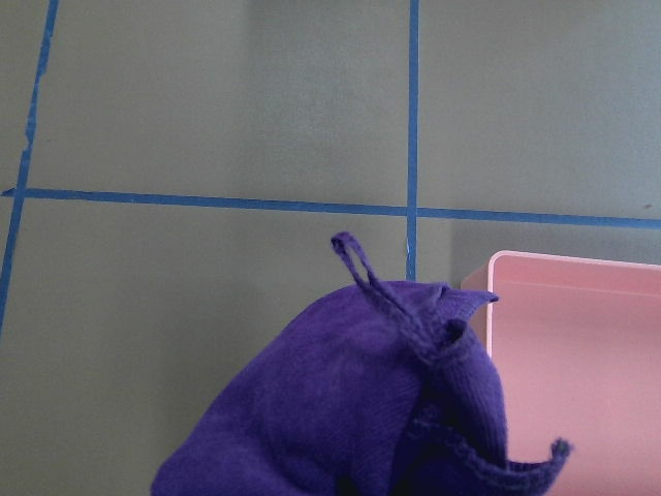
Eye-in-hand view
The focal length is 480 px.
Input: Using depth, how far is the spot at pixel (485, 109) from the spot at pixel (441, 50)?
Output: Roughly 3.3 inches in a straight line.
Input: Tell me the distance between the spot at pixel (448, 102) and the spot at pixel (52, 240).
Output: approx 17.4 inches
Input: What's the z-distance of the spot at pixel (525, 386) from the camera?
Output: I'd estimate 18.8 inches.
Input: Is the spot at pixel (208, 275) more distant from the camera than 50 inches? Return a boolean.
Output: False
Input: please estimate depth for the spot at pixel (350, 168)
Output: The camera is 20.1 inches from the spot at pixel (350, 168).
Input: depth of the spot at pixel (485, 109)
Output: The spot at pixel (485, 109) sits about 20.9 inches away.
